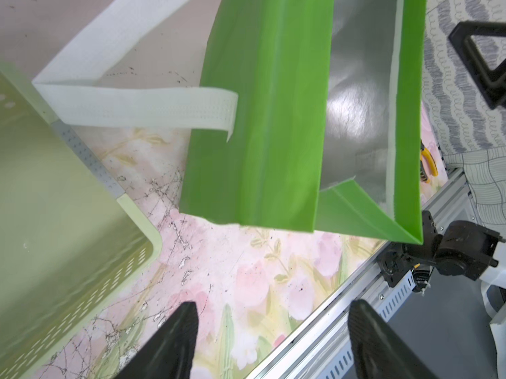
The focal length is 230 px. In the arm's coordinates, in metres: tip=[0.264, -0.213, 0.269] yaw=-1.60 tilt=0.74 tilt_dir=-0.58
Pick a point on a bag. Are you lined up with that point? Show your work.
Bag: at (317, 161)
Going straight down, the gripper lands at: (196, 248)
Offset right in the picture ≈ 0.017 m
Offset up in the picture ≈ 0.061 m
Picture right, in the arm's axes = (cos(yaw), sin(yaw)) = (cos(-1.60), sin(-1.60)) = (-0.029, -1.000)
Picture up, in the arm's axes = (-sin(yaw), cos(yaw)) = (1.000, -0.029)
Move = offset right × picture right + offset up × picture up = 0.017 × (-0.029, -1.000) + 0.061 × (1.000, -0.029) = (0.061, -0.019) m
Target = tip + move = (0.264, -0.213) + (0.061, -0.019) = (0.325, -0.232) m
Length of the move = √(0.061² + (-0.019)²) = 0.064 m
Lined up (within 0.02 m)? 0.064 ≥ 0.02, so no
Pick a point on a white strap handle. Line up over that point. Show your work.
White strap handle: at (197, 107)
Going straight down, the gripper lands at: (196, 248)
Offset right in the picture ≈ -0.028 m
Offset up in the picture ≈ 0.102 m
Picture right, in the arm's axes = (cos(yaw), sin(yaw)) = (cos(-1.60), sin(-1.60)) = (-0.029, -1.000)
Picture up, in the arm's axes = (-sin(yaw), cos(yaw)) = (1.000, -0.029)
Move = offset right × picture right + offset up × picture up = -0.028 × (-0.029, -1.000) + 0.102 × (1.000, -0.029) = (0.103, 0.025) m
Target = tip + move = (0.264, -0.213) + (0.103, 0.025) = (0.367, -0.188) m
Length of the move = √(0.103² + 0.025²) = 0.106 m
Lined up before moving (within 0.02 m)? 0.106 ≥ 0.02, so no
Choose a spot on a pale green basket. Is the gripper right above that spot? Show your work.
Pale green basket: at (51, 242)
Going straight down, the gripper lands at: (196, 248)
Offset right in the picture ≈ -0.155 m
Offset up in the picture ≈ 0.013 m
Picture right, in the arm's axes = (cos(yaw), sin(yaw)) = (cos(-1.60), sin(-1.60)) = (-0.029, -1.000)
Picture up, in the arm's axes = (-sin(yaw), cos(yaw)) = (1.000, -0.029)
Move = offset right × picture right + offset up × picture up = -0.155 × (-0.029, -1.000) + 0.013 × (1.000, -0.029) = (0.017, 0.155) m
Target = tip + move = (0.264, -0.213) + (0.017, 0.155) = (0.281, -0.058) m
Length of the move = √(0.017² + 0.155²) = 0.156 m
Lined up (within 0.02 m)? 0.156 ≥ 0.02, so no
